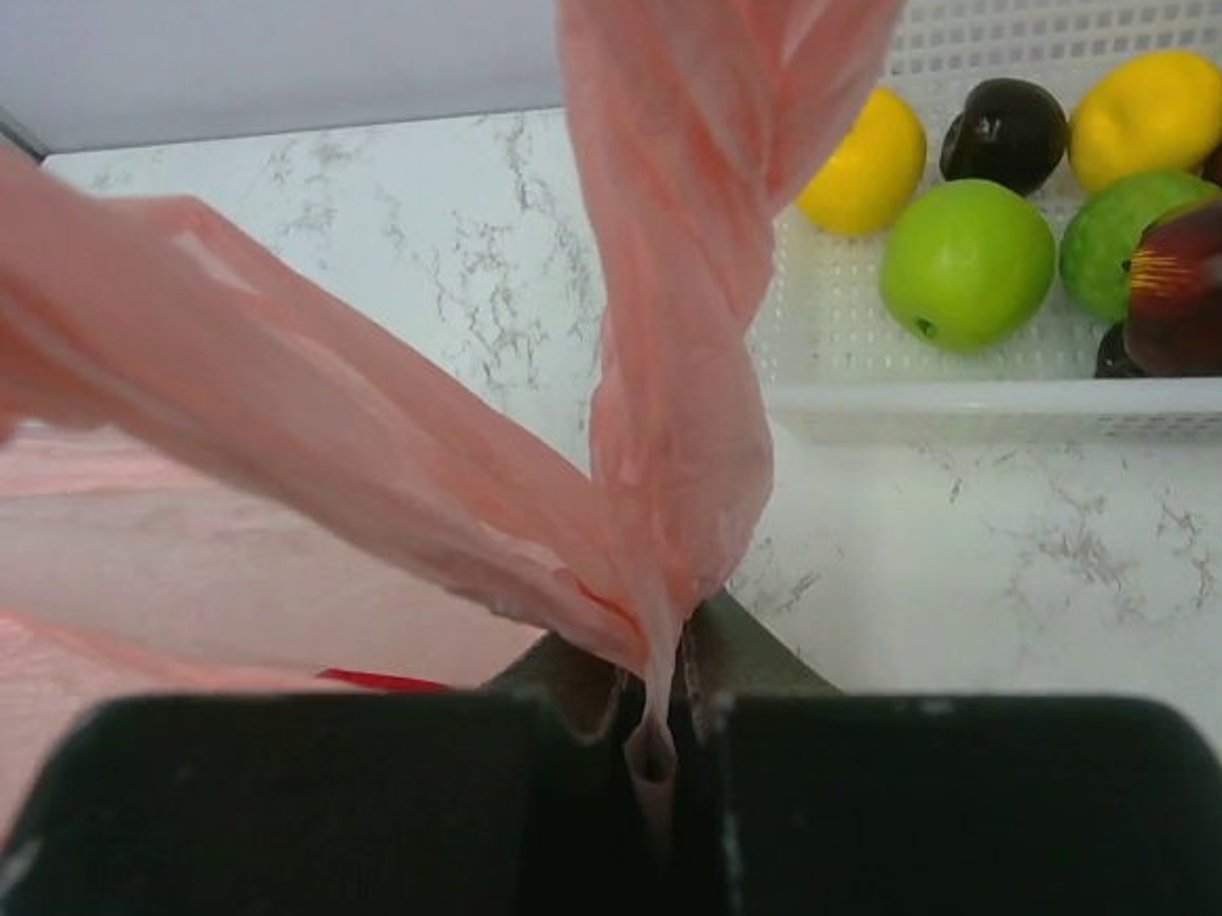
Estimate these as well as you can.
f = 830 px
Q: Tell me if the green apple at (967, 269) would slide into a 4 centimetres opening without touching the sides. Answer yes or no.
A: No
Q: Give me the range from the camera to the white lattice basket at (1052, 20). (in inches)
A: Roughly 17 inches
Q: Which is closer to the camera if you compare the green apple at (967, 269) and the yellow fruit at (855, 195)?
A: The green apple
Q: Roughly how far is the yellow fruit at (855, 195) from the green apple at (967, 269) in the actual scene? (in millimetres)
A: Roughly 89 millimetres
